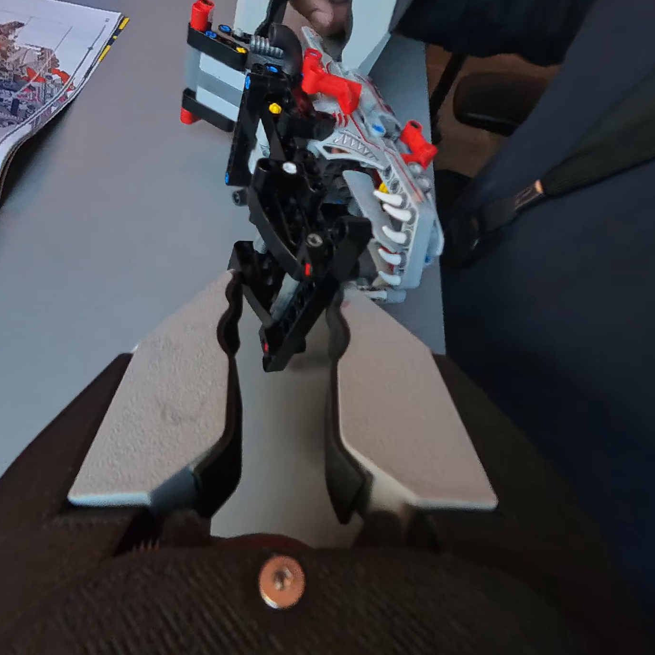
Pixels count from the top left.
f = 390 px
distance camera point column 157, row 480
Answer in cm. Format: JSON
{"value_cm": 6.4}
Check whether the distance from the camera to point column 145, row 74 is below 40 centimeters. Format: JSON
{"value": true}
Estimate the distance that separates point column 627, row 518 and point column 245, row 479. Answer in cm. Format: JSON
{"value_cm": 14.9}
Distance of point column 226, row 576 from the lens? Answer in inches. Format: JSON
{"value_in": 2.0}
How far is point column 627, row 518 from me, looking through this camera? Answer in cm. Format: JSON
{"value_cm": 16.6}
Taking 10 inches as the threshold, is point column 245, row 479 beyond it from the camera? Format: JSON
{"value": false}
